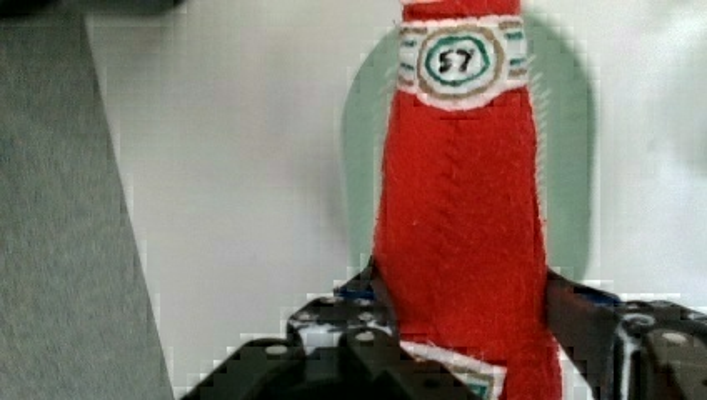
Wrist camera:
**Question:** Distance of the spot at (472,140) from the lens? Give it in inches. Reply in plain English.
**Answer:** The distance from the camera to the spot at (472,140) is 5.6 inches.

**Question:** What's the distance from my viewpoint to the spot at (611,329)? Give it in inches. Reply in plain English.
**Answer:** In camera coordinates, the spot at (611,329) has a depth of 4.9 inches.

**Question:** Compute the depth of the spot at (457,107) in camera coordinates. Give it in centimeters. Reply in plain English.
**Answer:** Relative to the camera, the spot at (457,107) sits at a depth of 14.3 centimeters.

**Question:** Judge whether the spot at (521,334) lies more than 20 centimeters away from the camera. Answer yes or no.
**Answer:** No

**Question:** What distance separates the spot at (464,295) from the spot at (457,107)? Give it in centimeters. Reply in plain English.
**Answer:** Between the spot at (464,295) and the spot at (457,107), the distance is 5.2 centimeters.

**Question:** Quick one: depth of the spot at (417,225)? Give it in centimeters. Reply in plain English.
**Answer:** The estimated depth of the spot at (417,225) from the camera is 14.2 centimeters.

